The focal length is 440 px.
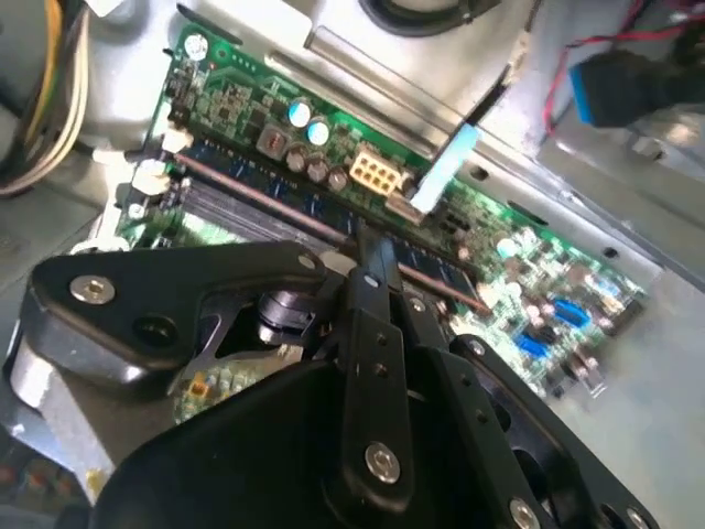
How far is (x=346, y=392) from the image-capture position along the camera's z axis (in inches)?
2.84

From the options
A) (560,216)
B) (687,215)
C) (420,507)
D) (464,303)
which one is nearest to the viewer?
(420,507)

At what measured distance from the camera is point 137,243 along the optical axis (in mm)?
188

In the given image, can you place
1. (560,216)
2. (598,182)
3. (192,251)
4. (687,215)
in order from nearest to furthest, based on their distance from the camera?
(192,251) < (687,215) < (598,182) < (560,216)

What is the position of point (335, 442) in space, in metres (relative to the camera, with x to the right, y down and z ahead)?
(-0.002, 0.027, 0.065)

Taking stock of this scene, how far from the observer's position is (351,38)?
17.1 cm

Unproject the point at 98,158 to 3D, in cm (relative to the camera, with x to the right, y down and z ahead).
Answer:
(-10.2, -4.3, 17.4)

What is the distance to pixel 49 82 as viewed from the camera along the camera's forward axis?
0.528 feet

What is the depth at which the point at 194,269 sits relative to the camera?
0.287ft

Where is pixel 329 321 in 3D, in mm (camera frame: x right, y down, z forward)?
(-6, 15, 111)

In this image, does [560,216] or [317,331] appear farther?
[560,216]

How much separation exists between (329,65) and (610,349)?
20.0 cm

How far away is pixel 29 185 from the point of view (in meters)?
0.183

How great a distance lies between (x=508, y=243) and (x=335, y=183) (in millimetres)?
83

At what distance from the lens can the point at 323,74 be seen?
17.4 cm

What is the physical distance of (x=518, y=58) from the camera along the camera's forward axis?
151 mm

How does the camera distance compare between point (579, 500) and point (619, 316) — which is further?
point (619, 316)

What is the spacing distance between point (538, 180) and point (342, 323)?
0.146m

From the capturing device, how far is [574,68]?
14.4cm

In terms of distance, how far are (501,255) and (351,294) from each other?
12.1 centimetres

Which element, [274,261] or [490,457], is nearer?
[490,457]

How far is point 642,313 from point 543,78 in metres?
0.131

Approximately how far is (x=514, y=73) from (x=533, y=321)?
11.9 centimetres
